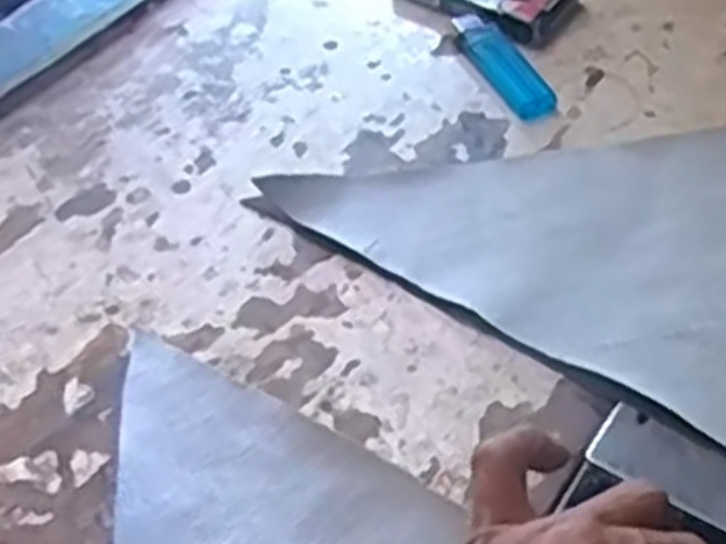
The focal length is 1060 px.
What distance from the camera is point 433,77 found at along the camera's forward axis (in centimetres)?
57.9

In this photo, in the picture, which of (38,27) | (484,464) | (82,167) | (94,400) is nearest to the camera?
(484,464)

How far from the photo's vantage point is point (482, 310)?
46.9 centimetres

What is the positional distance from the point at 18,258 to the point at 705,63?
36.5cm

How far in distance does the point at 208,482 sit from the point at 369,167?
0.19 m

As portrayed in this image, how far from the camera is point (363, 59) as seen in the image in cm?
59.7

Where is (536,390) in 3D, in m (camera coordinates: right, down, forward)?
(0.073, 0.050, 0.439)

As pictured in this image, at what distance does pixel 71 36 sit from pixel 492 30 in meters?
0.23

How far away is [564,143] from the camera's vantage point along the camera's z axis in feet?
1.76

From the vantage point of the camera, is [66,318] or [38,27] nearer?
[66,318]

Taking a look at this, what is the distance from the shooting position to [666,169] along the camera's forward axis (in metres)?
0.52

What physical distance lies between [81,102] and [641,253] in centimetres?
29.9

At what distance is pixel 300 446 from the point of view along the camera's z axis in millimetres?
421

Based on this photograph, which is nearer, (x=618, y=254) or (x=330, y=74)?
(x=618, y=254)

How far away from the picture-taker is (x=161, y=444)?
0.43 m

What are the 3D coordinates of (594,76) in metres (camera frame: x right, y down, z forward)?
(0.126, -0.107, 0.570)

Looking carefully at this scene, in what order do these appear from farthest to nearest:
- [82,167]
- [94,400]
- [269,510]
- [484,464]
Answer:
[82,167] → [94,400] → [269,510] → [484,464]

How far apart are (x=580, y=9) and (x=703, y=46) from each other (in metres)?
0.07

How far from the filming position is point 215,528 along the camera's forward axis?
406mm

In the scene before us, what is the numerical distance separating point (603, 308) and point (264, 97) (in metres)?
0.22

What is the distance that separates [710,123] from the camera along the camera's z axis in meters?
0.54

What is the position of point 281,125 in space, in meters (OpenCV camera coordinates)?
(-0.041, -0.075, 0.561)
